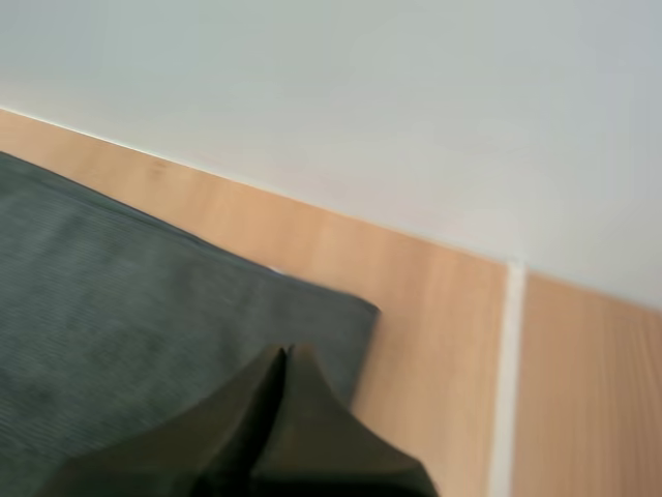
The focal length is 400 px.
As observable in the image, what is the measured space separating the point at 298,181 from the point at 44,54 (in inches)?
7.29

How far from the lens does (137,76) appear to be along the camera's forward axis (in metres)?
0.244

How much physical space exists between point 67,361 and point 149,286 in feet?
0.191

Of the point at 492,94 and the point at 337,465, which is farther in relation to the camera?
the point at 492,94

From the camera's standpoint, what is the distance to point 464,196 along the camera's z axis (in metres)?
0.225

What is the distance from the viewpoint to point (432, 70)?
166mm

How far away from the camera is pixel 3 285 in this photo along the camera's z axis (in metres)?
0.230

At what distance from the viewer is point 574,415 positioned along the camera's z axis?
0.239 m

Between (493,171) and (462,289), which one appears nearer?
(493,171)

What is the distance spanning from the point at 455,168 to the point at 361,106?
59 millimetres

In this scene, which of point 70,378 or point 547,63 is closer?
point 547,63

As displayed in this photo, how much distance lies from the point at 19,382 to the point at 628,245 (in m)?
0.332

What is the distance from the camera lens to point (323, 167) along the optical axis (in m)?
0.252

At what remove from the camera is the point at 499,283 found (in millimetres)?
272

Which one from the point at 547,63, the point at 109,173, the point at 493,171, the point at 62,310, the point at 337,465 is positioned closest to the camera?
the point at 337,465

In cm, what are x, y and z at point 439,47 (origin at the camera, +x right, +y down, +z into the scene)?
(4.1, -8.1, 15.6)

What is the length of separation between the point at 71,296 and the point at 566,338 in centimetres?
30.9

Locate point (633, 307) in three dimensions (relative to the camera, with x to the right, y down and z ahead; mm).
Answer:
(194, 36, 257)

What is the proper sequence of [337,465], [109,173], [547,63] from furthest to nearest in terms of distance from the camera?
[109,173]
[547,63]
[337,465]

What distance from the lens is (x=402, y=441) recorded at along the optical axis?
22.3 cm

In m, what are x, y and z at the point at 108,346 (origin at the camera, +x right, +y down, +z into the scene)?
(-0.129, 0.054, 0.226)

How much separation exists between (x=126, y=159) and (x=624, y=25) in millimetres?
285

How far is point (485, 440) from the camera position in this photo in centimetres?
22.8
